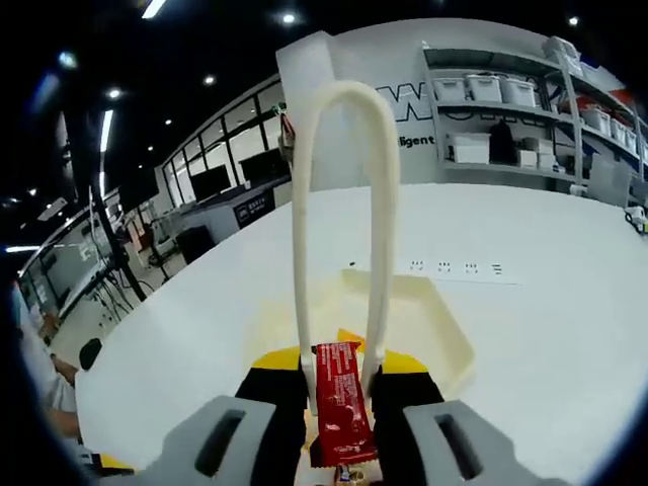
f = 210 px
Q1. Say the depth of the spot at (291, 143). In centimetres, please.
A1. approximately 218.3 cm

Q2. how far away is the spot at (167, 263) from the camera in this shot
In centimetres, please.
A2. approximately 290.1 cm

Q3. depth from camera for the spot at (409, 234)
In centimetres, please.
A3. approximately 40.4 cm

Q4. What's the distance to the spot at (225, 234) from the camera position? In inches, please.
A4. approximately 80.3 in

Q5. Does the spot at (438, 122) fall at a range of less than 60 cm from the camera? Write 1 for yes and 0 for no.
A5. 0

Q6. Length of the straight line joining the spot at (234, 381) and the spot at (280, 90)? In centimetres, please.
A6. approximately 366.8 cm

